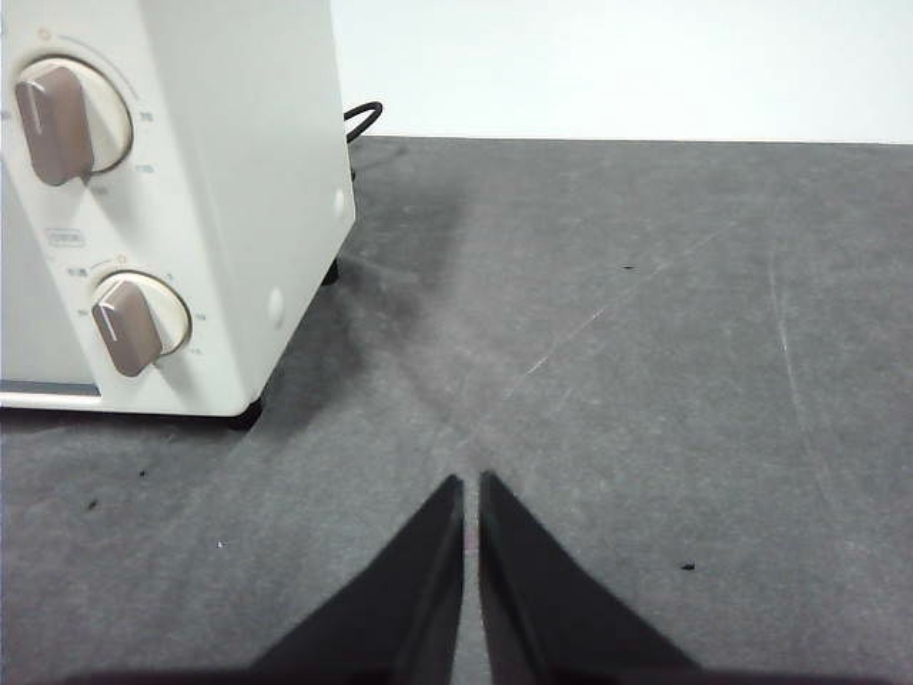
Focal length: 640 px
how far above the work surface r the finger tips 115 mm
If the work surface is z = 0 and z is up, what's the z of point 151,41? 174 mm
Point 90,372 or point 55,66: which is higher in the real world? point 55,66
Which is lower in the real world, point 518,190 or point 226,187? point 518,190
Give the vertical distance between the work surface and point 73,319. 74 mm
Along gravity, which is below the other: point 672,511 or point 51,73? point 672,511
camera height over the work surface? 209 mm
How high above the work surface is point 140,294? 88 mm
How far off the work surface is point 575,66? 74 mm
